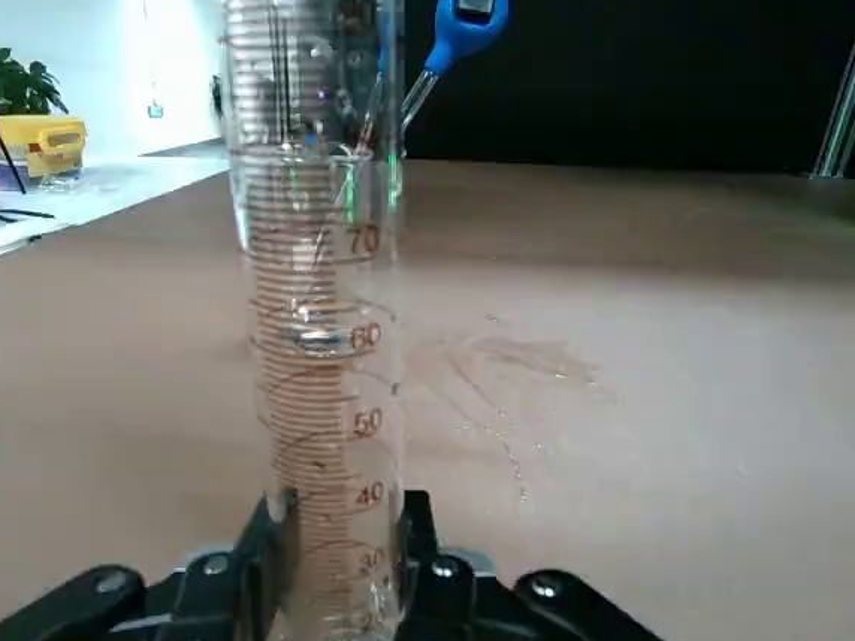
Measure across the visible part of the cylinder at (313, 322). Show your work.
Physical size ≈ 2.7 cm
Opposite edges: (248, 322), (398, 322)
Size in pixels = 398 - 248 = 150 px
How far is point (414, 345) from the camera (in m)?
0.376
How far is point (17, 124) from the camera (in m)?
0.860
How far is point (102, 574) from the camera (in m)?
0.103
